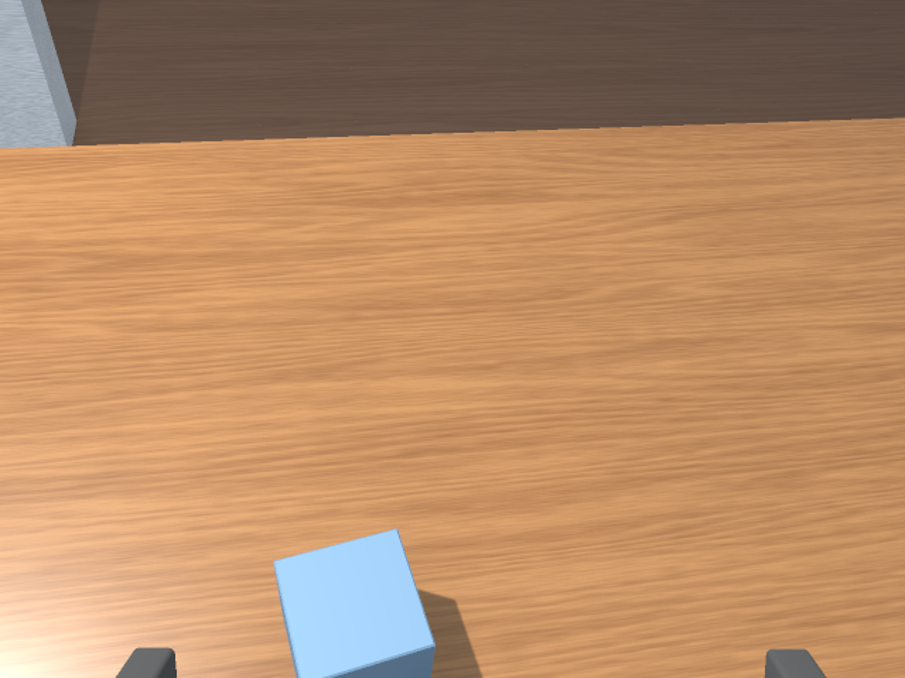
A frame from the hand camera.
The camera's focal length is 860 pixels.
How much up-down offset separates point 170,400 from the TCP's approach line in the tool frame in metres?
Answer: up: 0.006
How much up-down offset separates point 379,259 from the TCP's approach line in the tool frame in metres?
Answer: up: 0.041
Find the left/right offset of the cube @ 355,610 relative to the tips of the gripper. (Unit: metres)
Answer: left: 0.023
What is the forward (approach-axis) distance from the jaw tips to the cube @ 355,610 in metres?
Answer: 0.053
